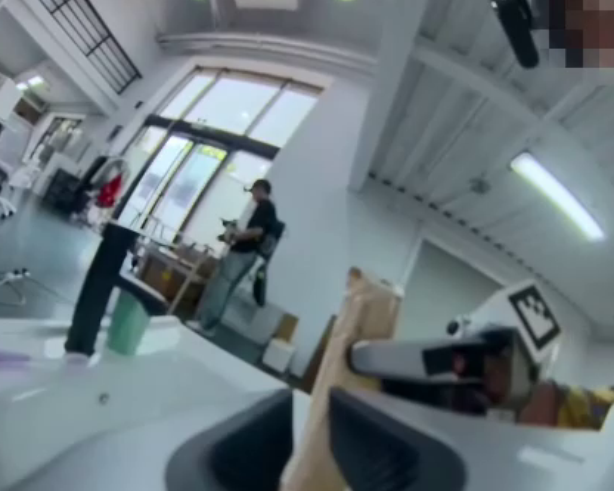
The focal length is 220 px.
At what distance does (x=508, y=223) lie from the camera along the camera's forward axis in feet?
7.42

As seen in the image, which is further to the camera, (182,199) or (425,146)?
(182,199)

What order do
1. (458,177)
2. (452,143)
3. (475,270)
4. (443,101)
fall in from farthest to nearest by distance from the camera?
(475,270) → (458,177) → (452,143) → (443,101)

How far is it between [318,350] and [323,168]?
2.46 metres

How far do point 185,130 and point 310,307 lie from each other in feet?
12.80

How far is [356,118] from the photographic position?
3406 millimetres

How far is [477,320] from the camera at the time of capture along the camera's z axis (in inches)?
6.78

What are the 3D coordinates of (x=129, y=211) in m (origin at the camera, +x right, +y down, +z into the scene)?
(-3.125, -0.688, 3.371)

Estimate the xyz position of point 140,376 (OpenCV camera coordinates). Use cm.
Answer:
(-23.3, 17.3, 23.2)

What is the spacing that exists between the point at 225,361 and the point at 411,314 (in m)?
2.79

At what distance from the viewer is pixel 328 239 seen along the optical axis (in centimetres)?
288.6

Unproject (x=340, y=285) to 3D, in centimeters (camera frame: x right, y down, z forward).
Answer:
(42.0, 49.9, 273.8)

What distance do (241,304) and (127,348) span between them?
2378 mm

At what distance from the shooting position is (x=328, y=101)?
11.542ft

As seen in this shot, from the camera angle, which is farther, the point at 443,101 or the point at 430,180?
the point at 430,180

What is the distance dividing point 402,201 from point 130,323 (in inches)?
126.41

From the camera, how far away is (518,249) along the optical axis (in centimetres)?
251.4

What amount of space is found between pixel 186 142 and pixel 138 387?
4564mm

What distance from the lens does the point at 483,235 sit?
2.78m

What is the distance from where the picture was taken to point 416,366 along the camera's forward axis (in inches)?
5.26

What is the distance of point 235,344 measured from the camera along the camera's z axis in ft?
6.62

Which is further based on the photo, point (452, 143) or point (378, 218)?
point (378, 218)

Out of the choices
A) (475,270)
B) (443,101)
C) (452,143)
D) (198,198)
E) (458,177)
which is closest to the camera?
(443,101)
